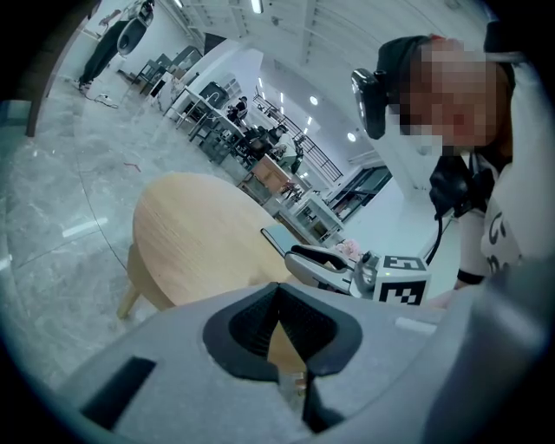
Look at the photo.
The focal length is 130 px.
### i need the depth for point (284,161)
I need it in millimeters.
about 2456 mm

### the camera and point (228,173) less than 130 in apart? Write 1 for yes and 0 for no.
1

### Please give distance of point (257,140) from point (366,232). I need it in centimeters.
about 350.4 cm

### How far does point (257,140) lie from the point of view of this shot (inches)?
about 107.8 in

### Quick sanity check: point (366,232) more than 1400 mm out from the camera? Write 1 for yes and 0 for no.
1

